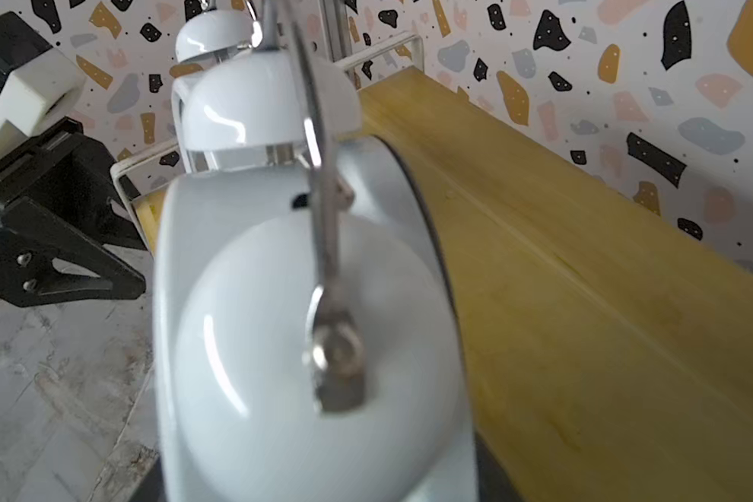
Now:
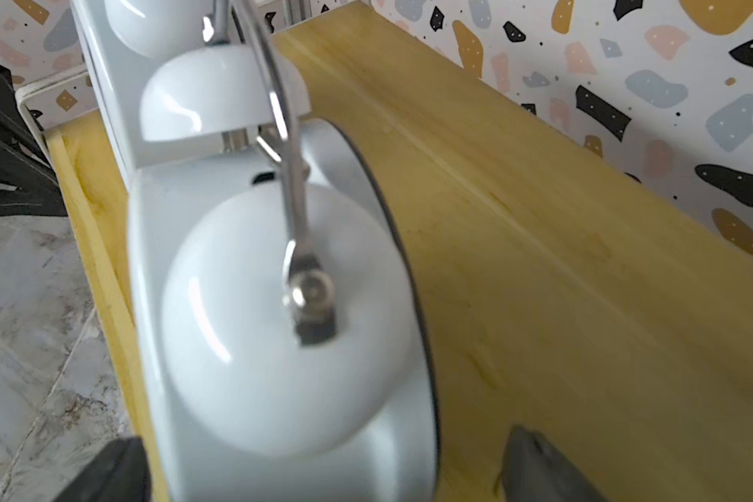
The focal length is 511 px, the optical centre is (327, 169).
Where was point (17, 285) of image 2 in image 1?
[82, 337]
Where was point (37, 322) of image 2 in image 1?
[102, 373]
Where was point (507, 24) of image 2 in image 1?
[552, 74]
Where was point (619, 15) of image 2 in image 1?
[667, 65]
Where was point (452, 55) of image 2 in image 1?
[497, 105]
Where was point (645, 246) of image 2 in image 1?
[716, 310]
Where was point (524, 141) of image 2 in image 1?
[586, 203]
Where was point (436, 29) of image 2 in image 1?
[480, 79]
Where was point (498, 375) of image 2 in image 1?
[581, 440]
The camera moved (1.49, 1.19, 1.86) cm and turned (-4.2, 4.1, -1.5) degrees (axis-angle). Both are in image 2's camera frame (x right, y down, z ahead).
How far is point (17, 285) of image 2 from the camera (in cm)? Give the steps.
In image 1: (82, 337)
Lens distortion: small, but non-square pixels can throw off triangulation
Depth ≈ 62.6 cm
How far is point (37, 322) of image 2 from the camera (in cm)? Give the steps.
In image 1: (102, 373)
Lens distortion: small, but non-square pixels can throw off triangulation
Depth ≈ 58.6 cm
